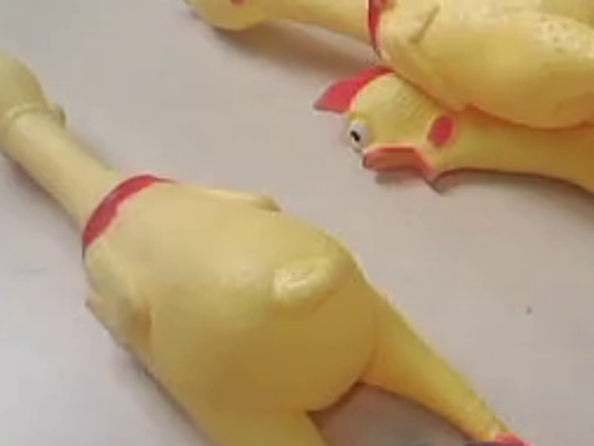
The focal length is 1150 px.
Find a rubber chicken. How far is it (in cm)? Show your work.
Pixel: (240, 306)
Edge pixels: (162, 384), (311, 227)
Size in pixels = √((311 - 162)² + (384 - 227)²) = 216 px
Actual size ≈ 8.3 cm
Distance = focal length × actual size / size in pixels = 1150 × 8.3 / 216 = 44.2 cm
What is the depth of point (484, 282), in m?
0.511
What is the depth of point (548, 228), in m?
0.533
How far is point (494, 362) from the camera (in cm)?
48.0
